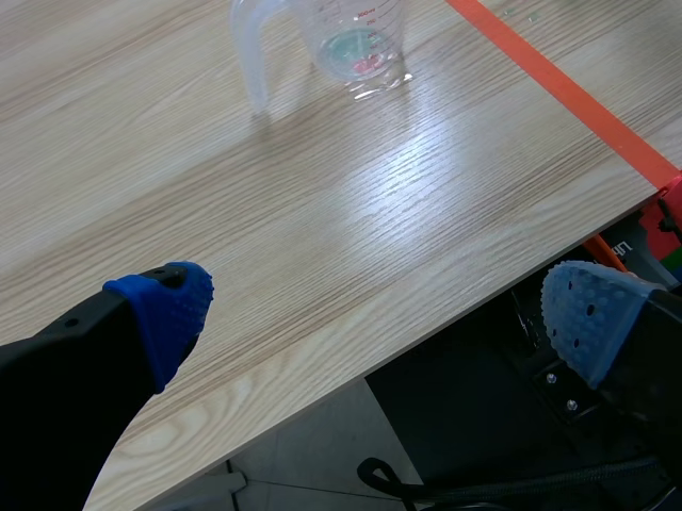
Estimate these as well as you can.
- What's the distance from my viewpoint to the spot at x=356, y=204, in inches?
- Roughly 11.4 inches.
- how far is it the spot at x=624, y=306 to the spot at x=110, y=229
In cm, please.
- Around 33.1 centimetres, point to point.
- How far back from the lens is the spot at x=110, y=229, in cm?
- The camera is 31.6 centimetres from the spot at x=110, y=229.
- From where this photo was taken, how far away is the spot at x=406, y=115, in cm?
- I'd say 31.1 centimetres.
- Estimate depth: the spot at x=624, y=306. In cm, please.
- Maybe 8.4 centimetres.
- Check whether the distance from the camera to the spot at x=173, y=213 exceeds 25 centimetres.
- yes
